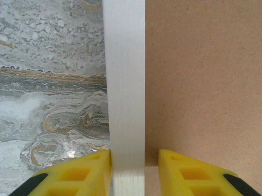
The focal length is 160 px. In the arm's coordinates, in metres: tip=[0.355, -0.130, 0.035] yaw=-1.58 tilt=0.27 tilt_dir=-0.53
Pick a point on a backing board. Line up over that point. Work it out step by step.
Backing board: at (204, 81)
Going straight down, the gripper lands at: (135, 158)
Gap right in the picture ≈ 0.045 m
Gap up in the picture ≈ 0.042 m
Picture right, in the arm's axes = (cos(yaw), sin(yaw)) = (cos(-1.58), sin(-1.58)) = (-0.009, -1.000)
Picture up, in the arm's axes = (-sin(yaw), cos(yaw)) = (1.000, -0.009)
Move = gap right * picture right + gap up * picture up = 0.045 * (-0.009, -1.000) + 0.042 * (1.000, -0.009) = (0.042, -0.045) m
Target = tip + move = (0.355, -0.130) + (0.042, -0.045) = (0.397, -0.175) m
Length of the move = sqrt(0.042^2 + (-0.045)^2) = 0.062 m
Lined up before the move (within 0.02 m)? 0.062 >= 0.02, so no
